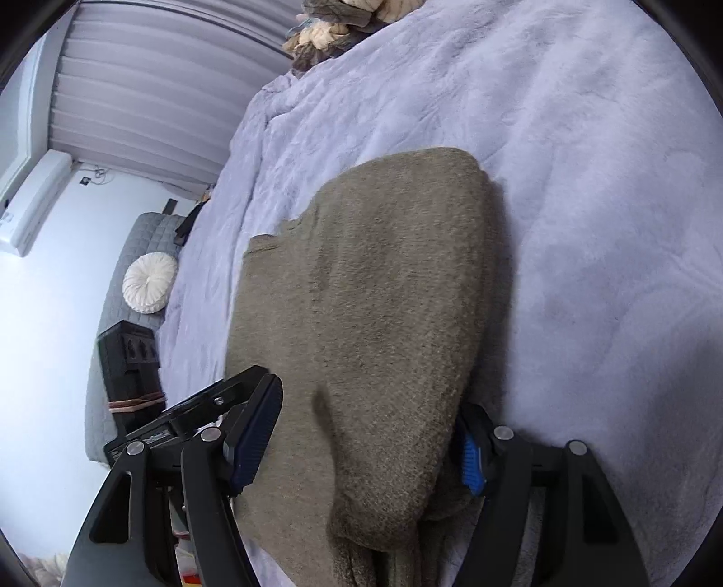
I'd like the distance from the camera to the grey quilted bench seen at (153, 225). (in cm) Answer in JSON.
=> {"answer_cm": 148.2}
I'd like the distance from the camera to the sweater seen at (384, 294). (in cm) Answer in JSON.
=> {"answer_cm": 11.2}
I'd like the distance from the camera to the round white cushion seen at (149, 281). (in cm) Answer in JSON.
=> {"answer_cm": 121.4}
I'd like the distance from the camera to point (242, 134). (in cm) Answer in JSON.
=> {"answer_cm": 97.3}
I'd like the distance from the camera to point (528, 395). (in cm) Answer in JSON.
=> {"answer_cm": 8.0}
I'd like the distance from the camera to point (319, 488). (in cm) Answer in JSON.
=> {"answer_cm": 12.1}
